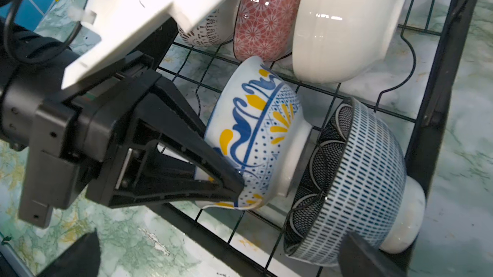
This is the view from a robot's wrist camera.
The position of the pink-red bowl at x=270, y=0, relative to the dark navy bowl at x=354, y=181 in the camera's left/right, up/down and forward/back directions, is 0.029 meters to the left, 0.119 meters up and 0.072 meters forward.
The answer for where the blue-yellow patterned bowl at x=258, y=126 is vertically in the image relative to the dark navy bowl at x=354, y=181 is up.
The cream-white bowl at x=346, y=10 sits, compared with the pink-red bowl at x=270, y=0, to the right in the photo.
